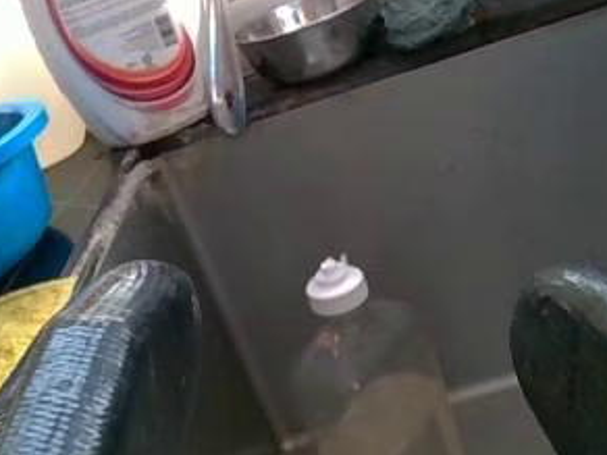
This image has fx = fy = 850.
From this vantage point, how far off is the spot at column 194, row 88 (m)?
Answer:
around 0.456 metres
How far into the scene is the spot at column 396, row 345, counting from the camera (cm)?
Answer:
around 41.1 centimetres
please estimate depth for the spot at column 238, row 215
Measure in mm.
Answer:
around 483 millimetres
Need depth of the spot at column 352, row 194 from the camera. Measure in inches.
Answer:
around 18.8 inches
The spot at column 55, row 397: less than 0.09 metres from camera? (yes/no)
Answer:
yes
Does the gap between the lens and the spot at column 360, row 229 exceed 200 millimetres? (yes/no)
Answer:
yes
